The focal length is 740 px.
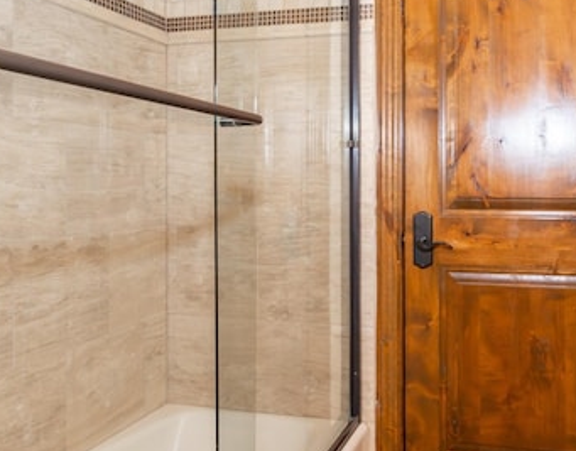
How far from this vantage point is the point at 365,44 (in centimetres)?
231

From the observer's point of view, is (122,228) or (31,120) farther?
(122,228)

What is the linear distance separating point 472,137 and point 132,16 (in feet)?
3.48

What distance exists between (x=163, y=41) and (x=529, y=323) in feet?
4.42

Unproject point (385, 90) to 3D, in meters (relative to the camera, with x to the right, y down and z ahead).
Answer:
(0.30, -0.42, 2.30)

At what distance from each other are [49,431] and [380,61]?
1419 mm

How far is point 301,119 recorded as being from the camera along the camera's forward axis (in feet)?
6.46

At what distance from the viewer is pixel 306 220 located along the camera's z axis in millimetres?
2017

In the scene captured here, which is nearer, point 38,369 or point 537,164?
point 38,369

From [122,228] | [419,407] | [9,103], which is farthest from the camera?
[419,407]

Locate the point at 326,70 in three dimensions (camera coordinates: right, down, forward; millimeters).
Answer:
(112, -453, 2163)

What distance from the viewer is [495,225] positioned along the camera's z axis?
226cm

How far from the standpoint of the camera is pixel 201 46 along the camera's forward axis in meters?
1.65

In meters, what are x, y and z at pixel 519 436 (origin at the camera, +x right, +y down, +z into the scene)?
(0.69, 0.63, 2.28)

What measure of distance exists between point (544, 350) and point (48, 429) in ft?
4.68

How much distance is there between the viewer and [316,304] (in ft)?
6.93

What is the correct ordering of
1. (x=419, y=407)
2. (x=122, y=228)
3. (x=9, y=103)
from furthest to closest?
(x=419, y=407) > (x=122, y=228) > (x=9, y=103)

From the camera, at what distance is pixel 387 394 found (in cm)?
233

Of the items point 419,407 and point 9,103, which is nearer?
point 9,103

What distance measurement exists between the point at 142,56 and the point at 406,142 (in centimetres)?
85

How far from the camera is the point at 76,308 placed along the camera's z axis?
1.83 metres

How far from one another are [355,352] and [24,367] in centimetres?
106

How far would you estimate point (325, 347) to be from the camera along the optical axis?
2.16 metres
